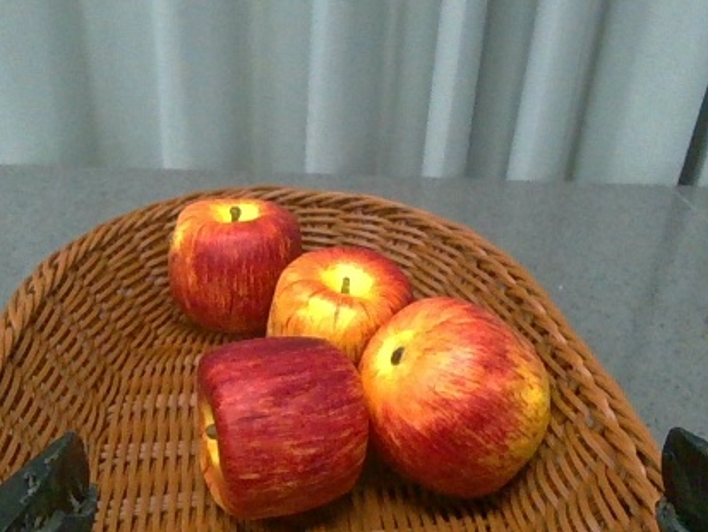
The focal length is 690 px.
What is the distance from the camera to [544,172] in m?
0.659

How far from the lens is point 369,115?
0.642 meters

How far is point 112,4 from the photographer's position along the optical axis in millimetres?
584

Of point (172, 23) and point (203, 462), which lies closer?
point (203, 462)

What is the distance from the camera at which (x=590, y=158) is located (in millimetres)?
671

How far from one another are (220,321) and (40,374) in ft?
0.303

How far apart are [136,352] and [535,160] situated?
17.32 inches

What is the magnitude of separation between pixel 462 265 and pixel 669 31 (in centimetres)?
38.0

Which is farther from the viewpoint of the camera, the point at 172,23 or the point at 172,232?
the point at 172,23

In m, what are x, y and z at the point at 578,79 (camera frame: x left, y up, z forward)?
(-0.197, 0.163, 0.626)

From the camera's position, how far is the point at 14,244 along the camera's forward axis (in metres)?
0.476

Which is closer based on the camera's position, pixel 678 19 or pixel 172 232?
pixel 172 232

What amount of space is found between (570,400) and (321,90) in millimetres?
421

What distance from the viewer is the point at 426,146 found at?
647mm

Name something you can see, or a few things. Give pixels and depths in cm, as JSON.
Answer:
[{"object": "apple basket", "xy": [12, 373], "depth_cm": 25.4}]

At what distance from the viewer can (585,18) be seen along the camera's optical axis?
59.7cm

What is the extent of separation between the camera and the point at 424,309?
0.866 ft

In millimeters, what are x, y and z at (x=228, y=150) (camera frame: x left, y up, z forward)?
(119, 110, 649)
